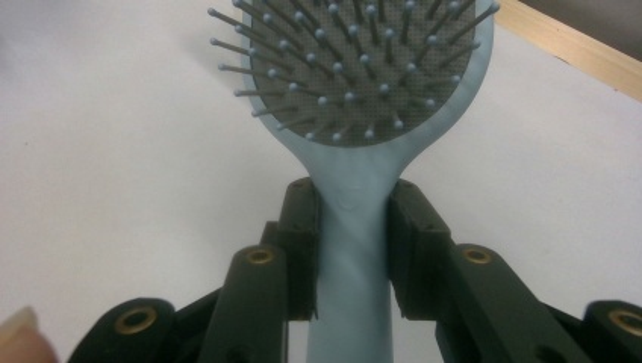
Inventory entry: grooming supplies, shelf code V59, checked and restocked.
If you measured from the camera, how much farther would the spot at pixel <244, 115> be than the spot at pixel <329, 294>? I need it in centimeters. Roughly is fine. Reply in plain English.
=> By about 15 cm.
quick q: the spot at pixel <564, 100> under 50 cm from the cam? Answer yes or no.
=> yes
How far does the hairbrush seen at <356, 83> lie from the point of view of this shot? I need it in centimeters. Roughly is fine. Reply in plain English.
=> The camera is 8 cm from the hairbrush seen at <356, 83>.
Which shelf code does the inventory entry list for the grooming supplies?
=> V59
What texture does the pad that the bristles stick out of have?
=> It has a fine, mesh-like texture dotted with bristles.
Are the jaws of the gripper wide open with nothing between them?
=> No, they're holding something.
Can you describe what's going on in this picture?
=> A black gripper is holding a pale blue-grey hairbrush by its handle, with the bristles facing the camera. Behind it is a plain whitish surface with a light wooden edge at the upper right, and a blurry fingertip shows at the lower left.
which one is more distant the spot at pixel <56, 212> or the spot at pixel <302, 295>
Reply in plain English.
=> I think the spot at pixel <56, 212>.
